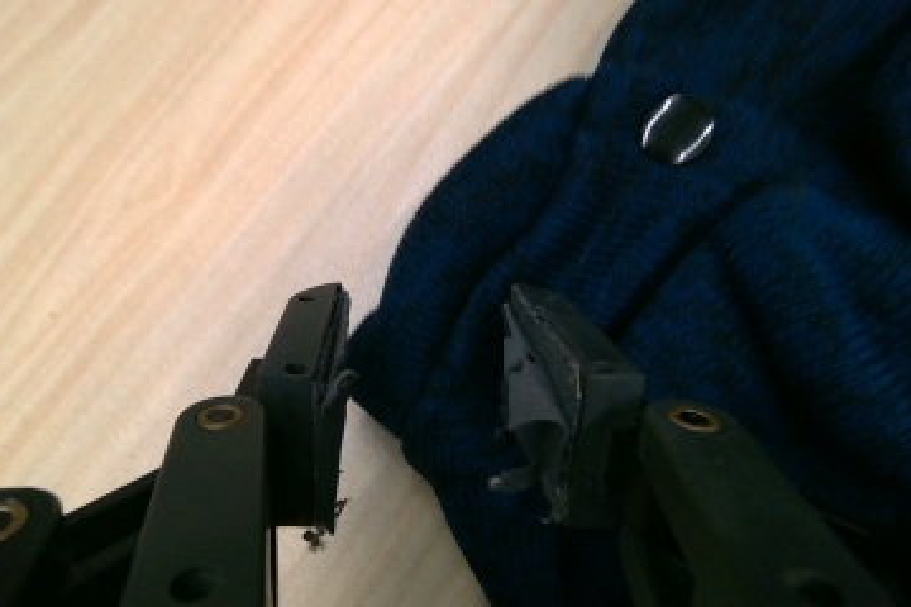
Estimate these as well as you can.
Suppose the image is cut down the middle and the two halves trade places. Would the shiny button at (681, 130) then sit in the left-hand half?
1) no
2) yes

2) yes

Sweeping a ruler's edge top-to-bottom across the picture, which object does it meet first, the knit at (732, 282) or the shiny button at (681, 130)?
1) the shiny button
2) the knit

1) the shiny button

